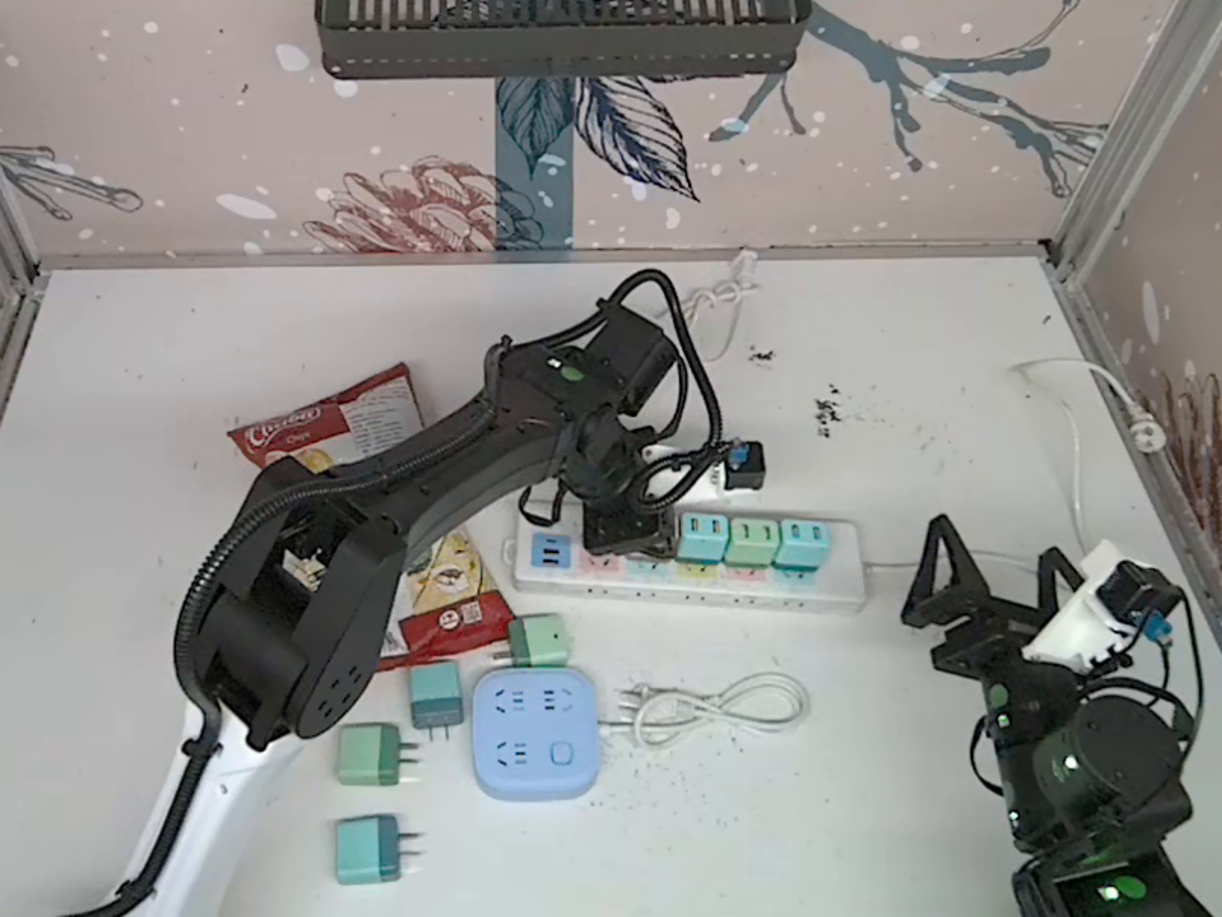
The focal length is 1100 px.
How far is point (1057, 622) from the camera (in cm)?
69.3
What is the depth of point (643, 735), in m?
0.868
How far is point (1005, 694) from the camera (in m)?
0.709
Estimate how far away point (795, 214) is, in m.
1.229
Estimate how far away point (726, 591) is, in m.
0.944
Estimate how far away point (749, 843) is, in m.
0.842
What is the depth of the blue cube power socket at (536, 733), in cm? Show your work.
Endpoints: (470, 733), (602, 733)
Actual size: about 10.6 cm
Apparent size = 602 - 470 = 132 px
Distance from the camera = focal length * actual size / apparent size = 1100 * 10.6 / 132 = 88.3 cm
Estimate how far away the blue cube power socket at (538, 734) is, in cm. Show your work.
Endpoints: (538, 666), (538, 801)
Actual size: about 10.1 cm
Apparent size = 801 - 666 = 135 px
Distance from the camera = focal length * actual size / apparent size = 1100 * 10.1 / 135 = 82.3 cm
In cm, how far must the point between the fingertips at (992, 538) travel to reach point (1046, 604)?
6.4
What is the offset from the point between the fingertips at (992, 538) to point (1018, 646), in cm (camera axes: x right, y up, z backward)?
-2.5, -5.3, 9.1
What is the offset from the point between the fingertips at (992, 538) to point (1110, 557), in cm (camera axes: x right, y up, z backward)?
1.9, 0.9, 11.7
